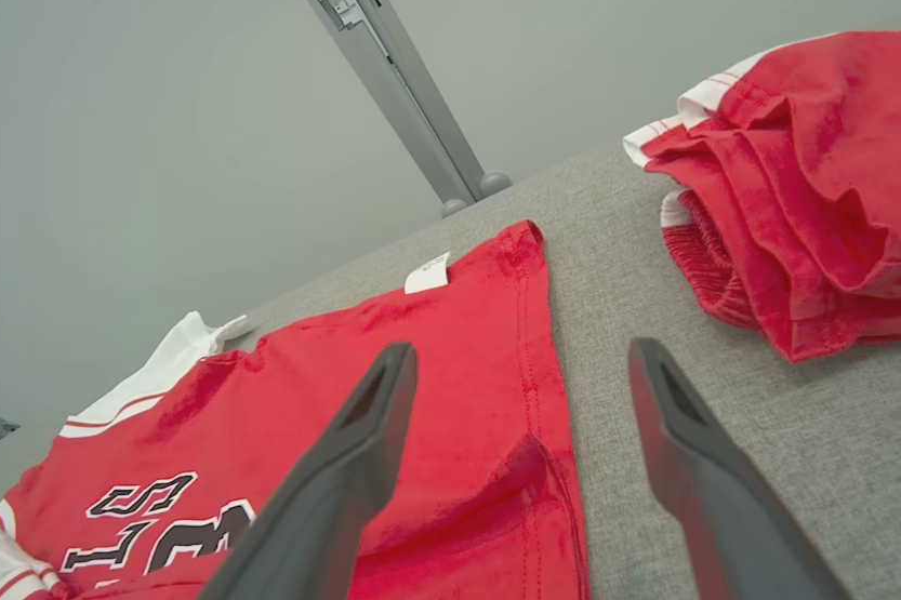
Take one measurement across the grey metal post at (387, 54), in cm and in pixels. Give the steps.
Real span ~ 6.9 cm
Endpoints: (357, 74), (410, 40)
Span in pixels = sqrt((410 - 357)**2 + (74 - 40)**2) = 63 px
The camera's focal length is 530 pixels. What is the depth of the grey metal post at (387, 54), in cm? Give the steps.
Distance from the camera = focal length * real span / span in pixels = 530 * 6.9 / 63 = 58.0 cm
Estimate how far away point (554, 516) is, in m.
0.172
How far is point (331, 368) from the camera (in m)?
0.280
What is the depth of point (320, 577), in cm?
6.6
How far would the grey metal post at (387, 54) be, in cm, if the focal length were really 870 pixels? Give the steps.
Distance from the camera = focal length * real span / span in pixels = 870 * 6.9 / 63 = 95.3 cm
